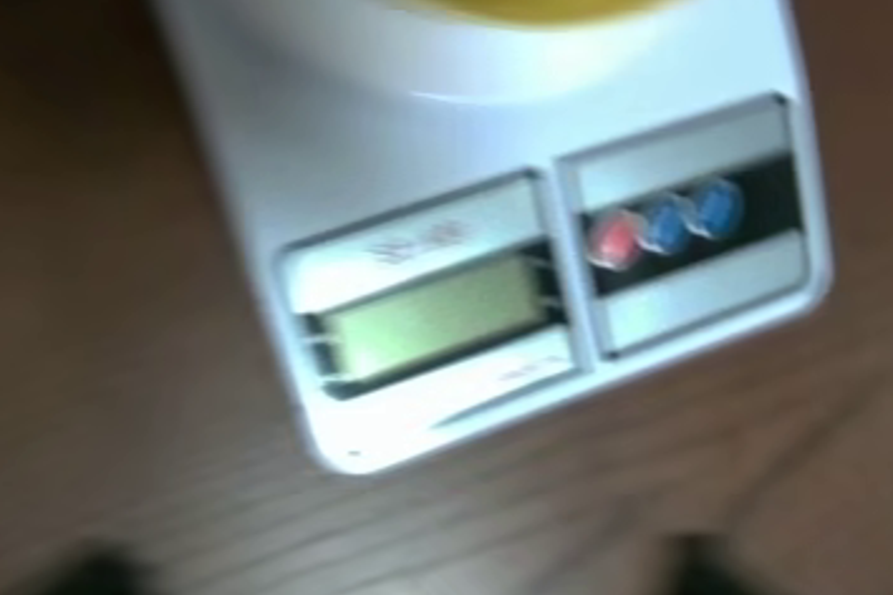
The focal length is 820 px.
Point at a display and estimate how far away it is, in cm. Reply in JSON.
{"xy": [460, 311], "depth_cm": 20.5}
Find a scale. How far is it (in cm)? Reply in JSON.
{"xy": [533, 213], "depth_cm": 20.5}
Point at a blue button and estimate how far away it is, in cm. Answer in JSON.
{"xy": [717, 200], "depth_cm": 21.7}
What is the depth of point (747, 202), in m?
0.219
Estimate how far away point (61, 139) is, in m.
0.198
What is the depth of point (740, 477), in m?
0.247
